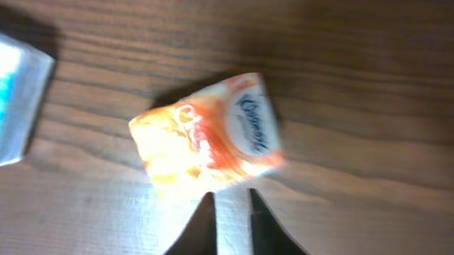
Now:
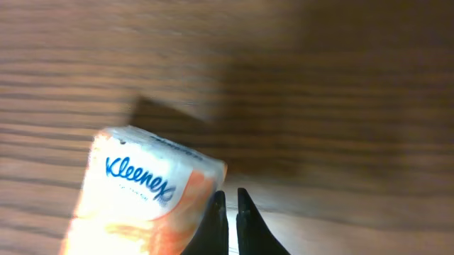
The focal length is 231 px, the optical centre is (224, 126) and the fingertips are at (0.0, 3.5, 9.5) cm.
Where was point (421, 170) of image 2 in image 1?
[395, 94]
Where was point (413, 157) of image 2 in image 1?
[388, 85]
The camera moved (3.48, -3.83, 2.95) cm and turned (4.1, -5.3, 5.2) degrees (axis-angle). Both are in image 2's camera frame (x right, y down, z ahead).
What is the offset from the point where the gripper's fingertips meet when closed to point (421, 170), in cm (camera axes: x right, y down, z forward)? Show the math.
In image 1: (395, 94)
Lens distortion: small
With the camera's turn undone = (395, 94) rotated by (-4.1, 5.3, -5.2) degrees = (425, 92)
Shift in y = 92 - 170 = -78 px
Pixels from centre = 92 - 126 = -34 px
Depth = (focal length × move down - pixels from centre × move ahead) / shift = (231 × (-3.83) - (-34) × 2.95) / (-78) = (-884.73 - (-100.3)) / (-78) = -784.43 / (-78) = 10.1 cm
Right of the camera = (x - centre x) × depth / focal length = (421 - 224) × 10.1 / 231 = 8.6 cm
Down from the camera = (y - centre y) × depth / focal length = (170 - 126) × 10.1 / 231 = 1.9 cm
Offset = (right, down, depth) - fingertips = (8.6, 1.9, 10.1) - (0.0, 3.5, 9.5) = (8.6, -1.6, 0.6) cm
Between the fingers? no
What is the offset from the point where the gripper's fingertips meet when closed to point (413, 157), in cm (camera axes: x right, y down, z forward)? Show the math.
In image 1: (388, 85)
Lens distortion: small
With the camera's turn undone = (388, 85) rotated by (-4.1, 5.3, -5.2) degrees = (416, 83)
Shift in y = 83 - 157 = -74 px
Pixels from centre = 83 - 126 = -43 px
Depth = (focal length × move down - pixels from centre × move ahead) / shift = (231 × (-3.83) - (-43) × 2.95) / (-74) = (-884.73 - (-126.85)) / (-74) = -757.88 / (-74) = 10.2 cm
Right of the camera ≈ 8.5 cm
Down from the camera ≈ 1.4 cm
Offset = (right, down, depth) - fingertips = (8.5, 1.4, 10.2) - (0.0, 3.5, 9.5) = (8.5, -2.1, 0.7) cm
Between the fingers? no
